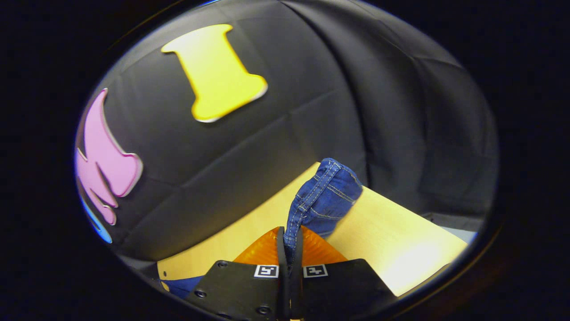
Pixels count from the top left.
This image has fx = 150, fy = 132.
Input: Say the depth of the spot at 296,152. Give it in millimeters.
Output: 453 millimeters.
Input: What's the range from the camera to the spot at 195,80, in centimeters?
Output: Depth: 21.0 centimeters.
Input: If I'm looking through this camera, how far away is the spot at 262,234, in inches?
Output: About 13.1 inches from the camera.
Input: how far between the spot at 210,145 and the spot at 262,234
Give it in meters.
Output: About 0.286 meters.
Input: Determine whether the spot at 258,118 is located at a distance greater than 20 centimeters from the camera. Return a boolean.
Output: True
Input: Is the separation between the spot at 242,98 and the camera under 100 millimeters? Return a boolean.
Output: False
